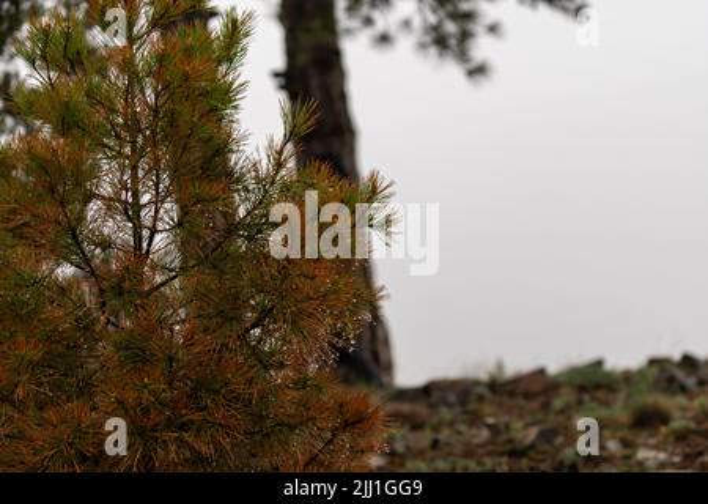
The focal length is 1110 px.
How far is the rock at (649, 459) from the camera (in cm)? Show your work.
Edge pixels: (635, 453), (666, 461)
Physical size ≈ 24.6 cm
Apparent size = √((666 − 635)² + (461 − 453)²) = 32 px
Distance = focal length × physical size / apparent size = 1110 × 24.6 / 32 = 853.3 cm
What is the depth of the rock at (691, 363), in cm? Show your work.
Edge pixels: (679, 357), (701, 368)
Physical size ≈ 25.6 cm
Apparent size = √((701 − 679)² + (368 − 357)²) = 25 px
Distance = focal length × physical size / apparent size = 1110 × 25.6 / 25 = 1136.6 cm
